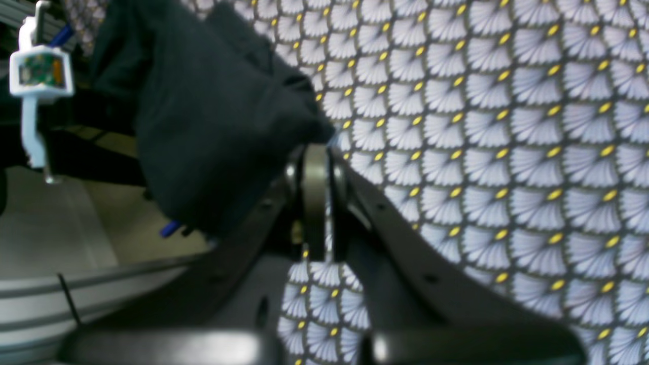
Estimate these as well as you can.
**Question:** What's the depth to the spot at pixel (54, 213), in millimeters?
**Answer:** 1261 mm.

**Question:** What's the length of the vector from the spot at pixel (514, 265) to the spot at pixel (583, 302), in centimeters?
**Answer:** Somewhere around 4.0 cm.

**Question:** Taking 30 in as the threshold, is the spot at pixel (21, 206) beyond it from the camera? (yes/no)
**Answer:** Yes

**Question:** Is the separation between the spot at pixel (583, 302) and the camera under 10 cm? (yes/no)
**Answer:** No

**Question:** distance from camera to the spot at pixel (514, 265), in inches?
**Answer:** The spot at pixel (514, 265) sits about 7.1 in away.

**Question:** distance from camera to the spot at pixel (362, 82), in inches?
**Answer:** Maybe 8.9 in.

